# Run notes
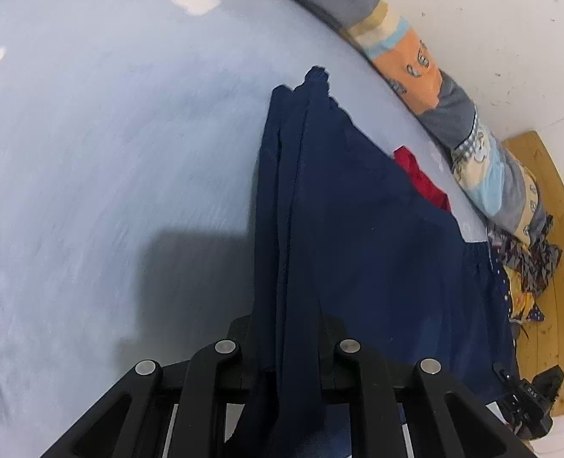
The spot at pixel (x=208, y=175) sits 18.3 centimetres from the camera.
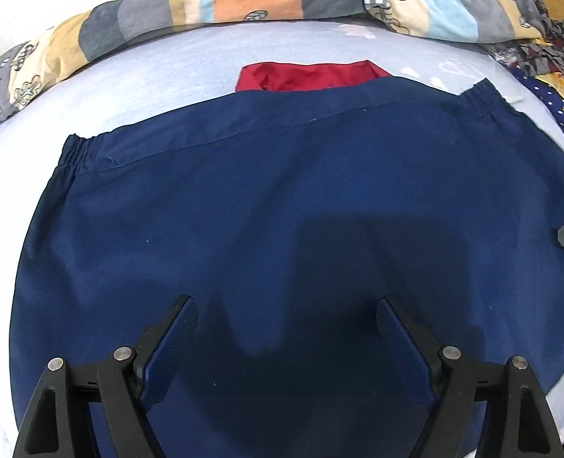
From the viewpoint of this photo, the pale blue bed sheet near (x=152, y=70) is 33.3 centimetres away.
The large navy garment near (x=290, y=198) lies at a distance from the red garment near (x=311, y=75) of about 16.9 centimetres.
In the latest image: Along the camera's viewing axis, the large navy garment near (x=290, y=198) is 16.6 centimetres out.
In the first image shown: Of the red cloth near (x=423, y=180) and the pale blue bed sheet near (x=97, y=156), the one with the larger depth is the red cloth.
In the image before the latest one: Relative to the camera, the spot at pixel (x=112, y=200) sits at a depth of 13.7 centimetres.
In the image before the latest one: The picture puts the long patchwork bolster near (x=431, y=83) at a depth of 48.1 centimetres.
